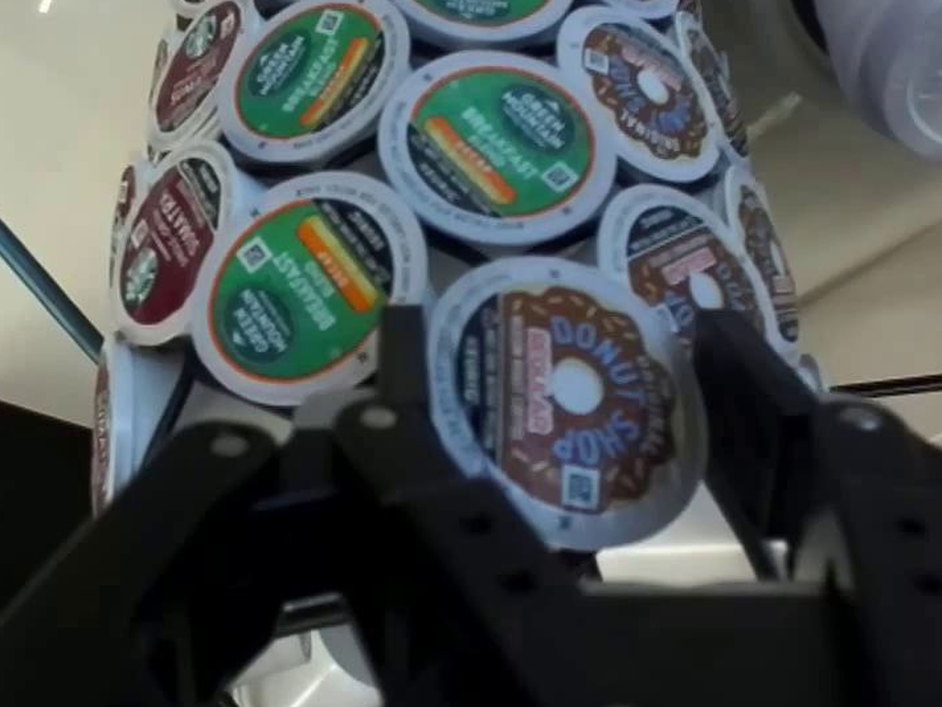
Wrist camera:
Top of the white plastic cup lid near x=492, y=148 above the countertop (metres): 0.197
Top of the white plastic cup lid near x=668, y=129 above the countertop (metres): 0.171
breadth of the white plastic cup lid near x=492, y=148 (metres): 0.053
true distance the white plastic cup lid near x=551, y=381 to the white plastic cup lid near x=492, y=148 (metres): 0.061
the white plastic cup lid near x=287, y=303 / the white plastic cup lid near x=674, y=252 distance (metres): 0.083
